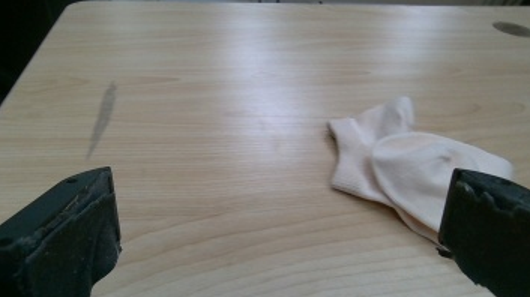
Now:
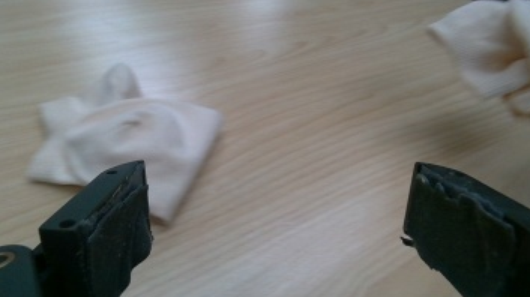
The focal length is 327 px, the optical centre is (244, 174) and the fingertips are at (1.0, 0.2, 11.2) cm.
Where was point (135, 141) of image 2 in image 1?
[445, 176]
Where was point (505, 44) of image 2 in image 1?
out of view
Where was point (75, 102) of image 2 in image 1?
[354, 124]
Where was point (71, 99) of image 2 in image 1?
[351, 121]
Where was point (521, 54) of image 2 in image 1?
out of view
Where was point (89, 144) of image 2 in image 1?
[402, 169]
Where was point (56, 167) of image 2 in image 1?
[361, 182]
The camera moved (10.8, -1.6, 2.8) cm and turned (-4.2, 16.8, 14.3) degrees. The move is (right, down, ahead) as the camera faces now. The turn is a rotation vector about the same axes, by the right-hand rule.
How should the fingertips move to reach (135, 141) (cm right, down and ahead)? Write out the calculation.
Same point in image 1: (445, 176)
Lens distortion: small
Without the rotation = (445, 176) rotated by (4.2, -16.8, -14.3) degrees = (324, 120)
Parallax in x = 324 − 135 = 189 px
Pixels from centre = 324 − 244 = 80 px
Depth = (focal length × move right − pixels from centre × move ahead) / parallax = (327 × 10.8 − 80 × 2.8) / 189 = (3531.6 − 224) / 189 = 3307.6 / 189 = 17.5 cm
Right of the camera = (x − centre x) × depth / focal length = (135 − 244) × 17.5 / 327 = -5.8 cm
Down from the camera = (y − centre y) × depth / focal length = (141 − 174) × 17.5 / 327 = -1.8 cm
From the fingertips = (right, down, depth) − fingertips = (-5.8, -1.8, 17.5) − (1.0, 0.2, 11.2) = (-6.8, -2.0, 6.3) cm
Between the fingers? no
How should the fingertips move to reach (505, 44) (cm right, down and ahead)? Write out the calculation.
Same point in image 1: out of view, so can't triangulate
Depth by eye ≈ 19.2 cm
Right of the camera ≈ 15.5 cm
Down from the camera ≈ -7.7 cm
From the fingertips = (right, down, depth) − fingertips = (15.5, -7.7, 19.2) − (1.0, 0.2, 11.2) = (14.5, -7.9, 8.0) cm
Between the fingers? no
